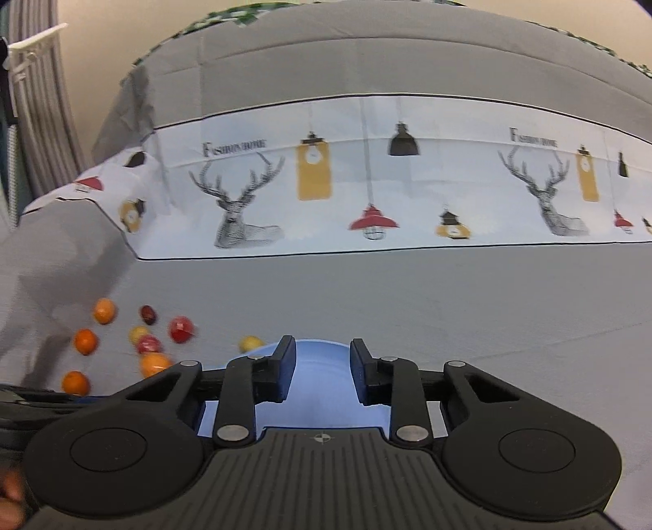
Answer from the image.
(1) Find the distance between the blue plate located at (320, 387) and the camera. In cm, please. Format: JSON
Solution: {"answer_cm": 27.6}
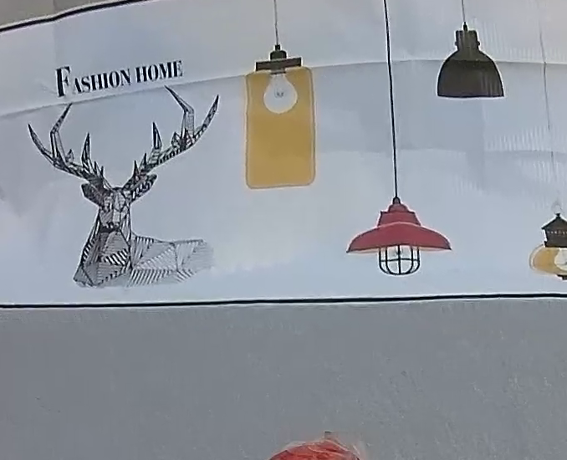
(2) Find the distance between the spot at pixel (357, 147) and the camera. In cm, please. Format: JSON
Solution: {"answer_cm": 53.4}
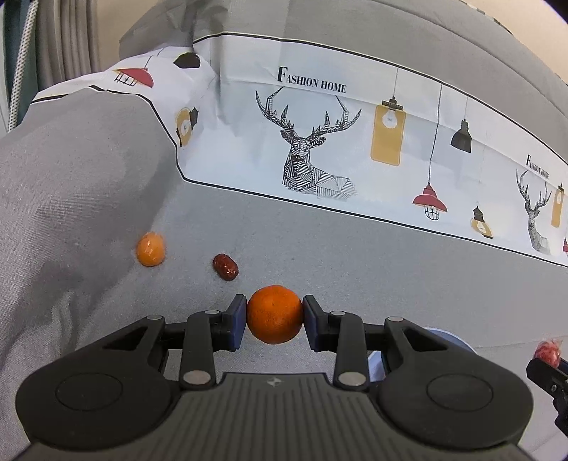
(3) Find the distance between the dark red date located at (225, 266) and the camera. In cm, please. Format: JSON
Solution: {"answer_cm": 27.9}
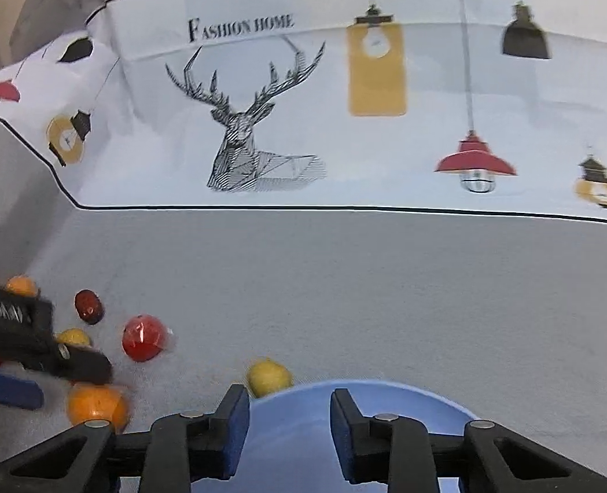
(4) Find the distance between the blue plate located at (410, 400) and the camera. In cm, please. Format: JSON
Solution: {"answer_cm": 21.7}
